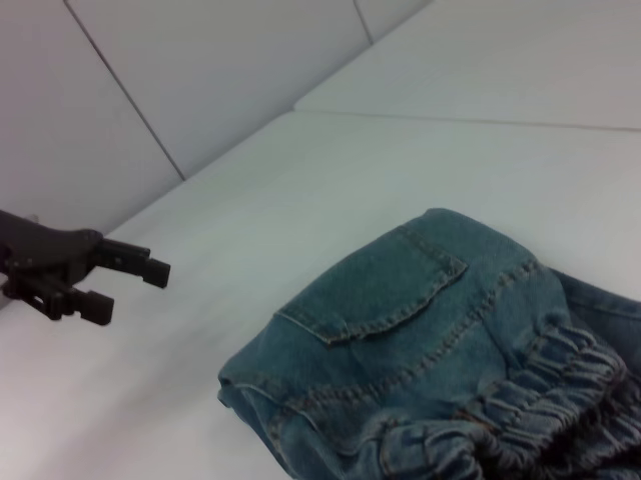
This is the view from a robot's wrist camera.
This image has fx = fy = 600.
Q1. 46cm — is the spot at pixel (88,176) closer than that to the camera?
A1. no

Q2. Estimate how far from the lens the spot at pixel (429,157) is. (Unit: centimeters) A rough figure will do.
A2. 61cm

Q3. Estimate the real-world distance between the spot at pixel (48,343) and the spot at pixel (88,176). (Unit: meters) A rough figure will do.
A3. 0.27m

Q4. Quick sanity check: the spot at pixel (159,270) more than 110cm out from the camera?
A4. no

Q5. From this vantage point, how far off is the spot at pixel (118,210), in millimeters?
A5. 865mm

